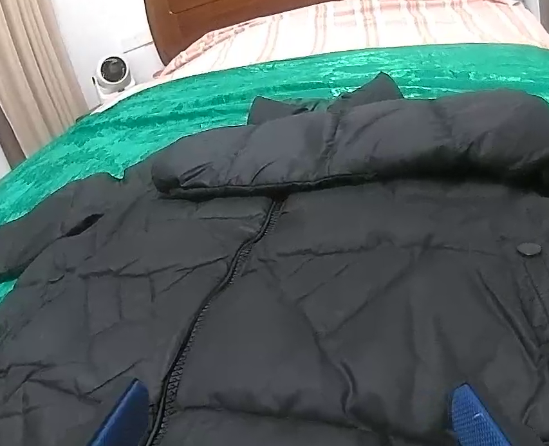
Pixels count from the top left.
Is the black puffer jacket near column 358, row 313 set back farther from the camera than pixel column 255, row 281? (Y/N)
N
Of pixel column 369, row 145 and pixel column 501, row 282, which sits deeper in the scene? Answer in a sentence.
Pixel column 369, row 145 is further.
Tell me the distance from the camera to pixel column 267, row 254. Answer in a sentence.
That's 24.7 cm.
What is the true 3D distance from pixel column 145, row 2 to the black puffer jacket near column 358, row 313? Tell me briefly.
Just about 213.6 cm.
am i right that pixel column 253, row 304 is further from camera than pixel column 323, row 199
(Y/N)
N
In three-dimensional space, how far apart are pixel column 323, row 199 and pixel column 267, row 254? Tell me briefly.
Estimated: 7.1 cm.
